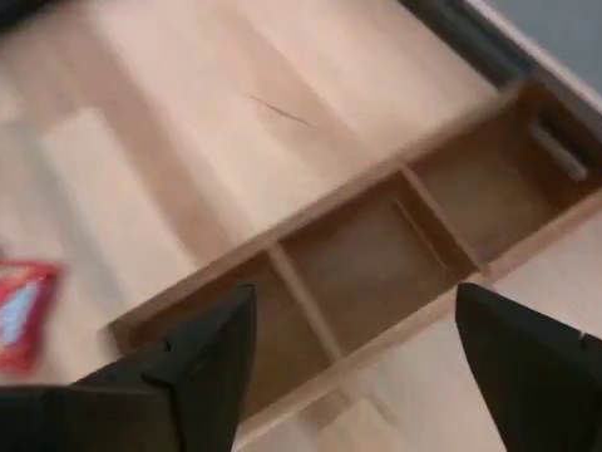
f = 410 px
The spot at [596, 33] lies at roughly 254 millimetres from the camera.
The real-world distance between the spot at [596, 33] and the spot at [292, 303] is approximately 260 millimetres.
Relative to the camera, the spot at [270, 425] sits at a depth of 200 millimetres.
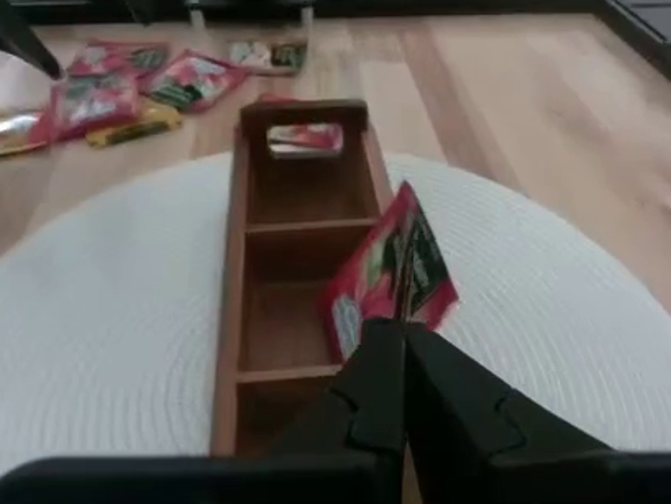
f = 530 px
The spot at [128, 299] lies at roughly 265 millimetres from the camera.
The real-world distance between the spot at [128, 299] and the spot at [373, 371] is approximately 214 millimetres.
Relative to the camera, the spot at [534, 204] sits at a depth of 322 millimetres.
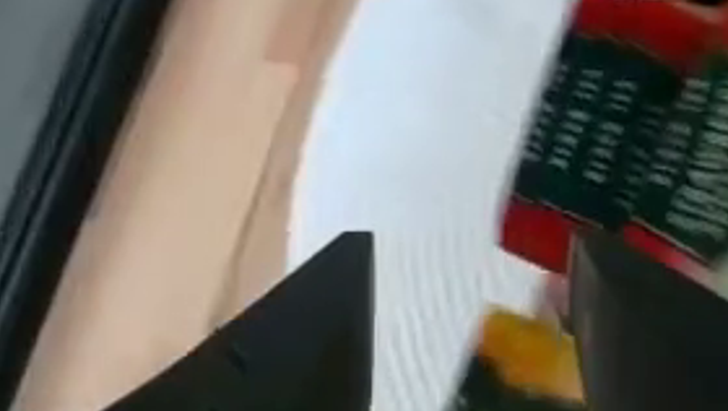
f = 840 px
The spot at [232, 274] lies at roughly 334 millimetres from the camera.
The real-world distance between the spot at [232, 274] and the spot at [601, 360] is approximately 253 millimetres.
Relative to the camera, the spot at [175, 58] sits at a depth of 395 millimetres.
